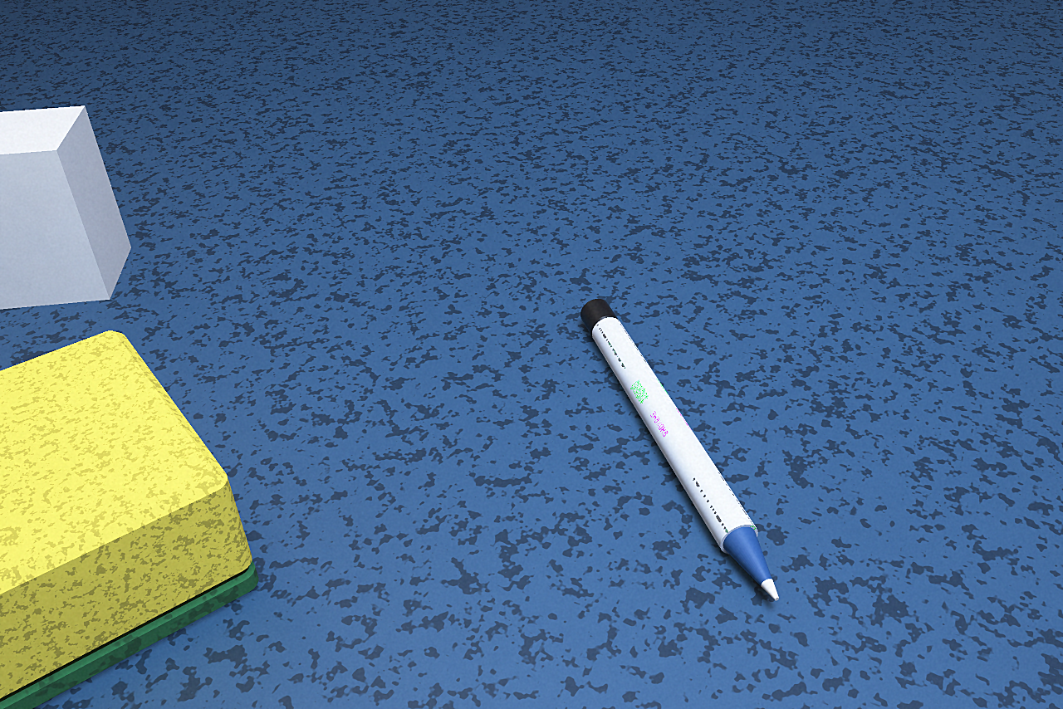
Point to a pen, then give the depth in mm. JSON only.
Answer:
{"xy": [678, 444], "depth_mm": 233}

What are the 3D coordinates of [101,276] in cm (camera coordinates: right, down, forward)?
(-13.7, -2.5, 30.3)

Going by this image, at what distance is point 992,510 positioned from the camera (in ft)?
0.737

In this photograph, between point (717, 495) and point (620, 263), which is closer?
point (717, 495)

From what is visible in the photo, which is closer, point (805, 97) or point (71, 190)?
point (71, 190)

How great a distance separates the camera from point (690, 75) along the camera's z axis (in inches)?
17.64

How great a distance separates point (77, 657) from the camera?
19.0cm

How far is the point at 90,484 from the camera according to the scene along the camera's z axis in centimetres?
19.1

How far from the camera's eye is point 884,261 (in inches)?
12.32

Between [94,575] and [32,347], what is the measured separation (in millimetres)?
133

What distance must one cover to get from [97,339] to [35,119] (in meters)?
0.107

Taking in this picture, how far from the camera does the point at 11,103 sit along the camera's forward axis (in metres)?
0.445

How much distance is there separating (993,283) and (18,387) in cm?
27.8

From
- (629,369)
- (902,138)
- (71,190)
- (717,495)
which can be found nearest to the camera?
(717,495)

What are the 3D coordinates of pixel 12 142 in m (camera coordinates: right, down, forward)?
(-0.154, -0.063, 0.282)

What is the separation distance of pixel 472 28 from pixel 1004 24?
27.6cm

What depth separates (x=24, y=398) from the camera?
0.214 m

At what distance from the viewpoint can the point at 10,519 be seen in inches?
7.24
